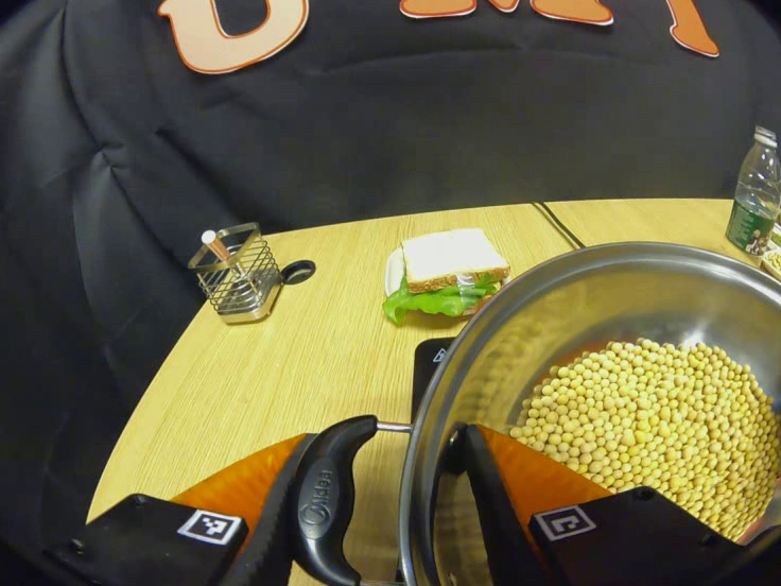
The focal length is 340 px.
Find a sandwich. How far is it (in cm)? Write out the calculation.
Position in the image: (454, 277)
Edge pixels: (401, 279), (508, 267)
Span in the image = √((508 − 401)² + (279 − 267)²) = 108 px
Physical span ≈ 11.1 cm
Distance = focal length × physical span ÷ span in the image = 340 × 11.1 ÷ 108 = 34.9 cm
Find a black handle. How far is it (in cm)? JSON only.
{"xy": [323, 486], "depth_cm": 9.3}
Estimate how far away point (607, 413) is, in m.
0.156
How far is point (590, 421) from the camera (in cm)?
15.8
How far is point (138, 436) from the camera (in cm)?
26.0
